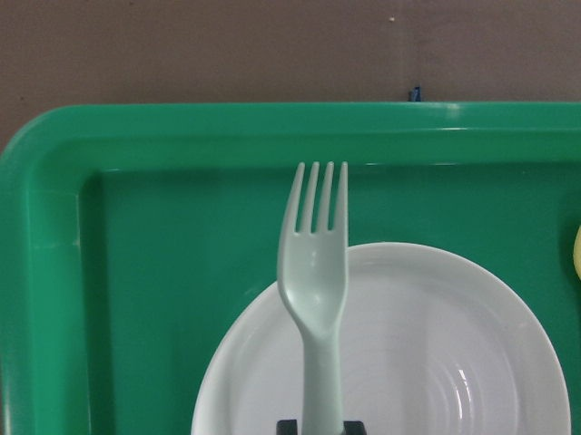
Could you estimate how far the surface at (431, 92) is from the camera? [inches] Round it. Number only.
9
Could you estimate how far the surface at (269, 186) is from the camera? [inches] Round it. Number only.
8
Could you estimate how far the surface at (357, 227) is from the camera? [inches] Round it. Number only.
9
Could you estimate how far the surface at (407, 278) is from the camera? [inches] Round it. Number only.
8
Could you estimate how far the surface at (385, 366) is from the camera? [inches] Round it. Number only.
8
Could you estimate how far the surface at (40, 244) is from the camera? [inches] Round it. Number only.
7
